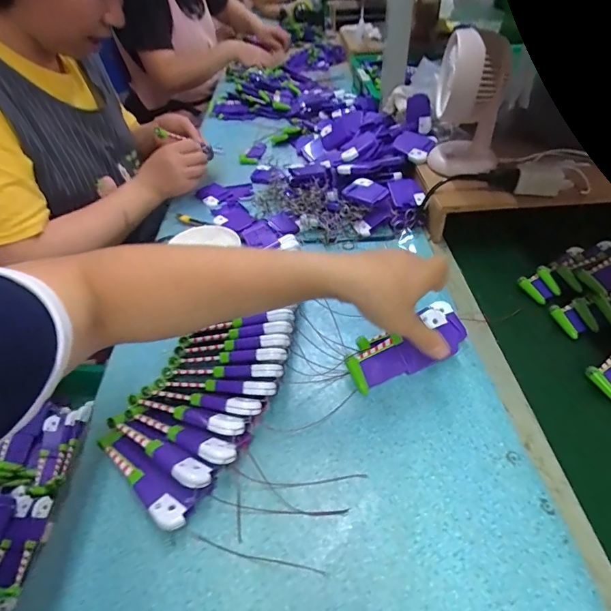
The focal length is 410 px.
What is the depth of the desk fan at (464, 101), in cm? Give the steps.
Edge pixels: (480, 28), (459, 175)
Actual size ~ 21.4 cm
Apparent size = sqrt((480 - 459)**2 + (175 - 28)**2) = 148 px
Distance from the camera = focal length * actual size / apparent size = 410 * 21.4 / 148 = 59.3 cm
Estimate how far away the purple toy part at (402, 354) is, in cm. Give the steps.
Edge pixels: (349, 373), (461, 321)
Actual size ~ 13.4 cm
Apparent size = sqrt((461 - 349)**2 + (373 - 321)**2) = 123 px
Distance from the camera = focal length * actual size / apparent size = 410 * 13.4 / 123 = 44.7 cm
